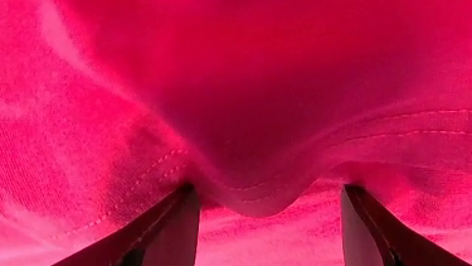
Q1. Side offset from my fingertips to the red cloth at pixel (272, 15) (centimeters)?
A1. Right by 0.2 cm.

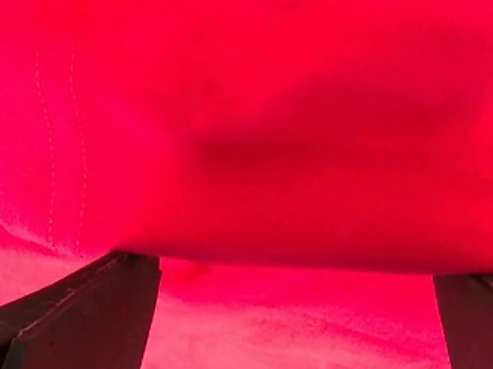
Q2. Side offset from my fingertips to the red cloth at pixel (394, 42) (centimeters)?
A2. Right by 2.1 cm.

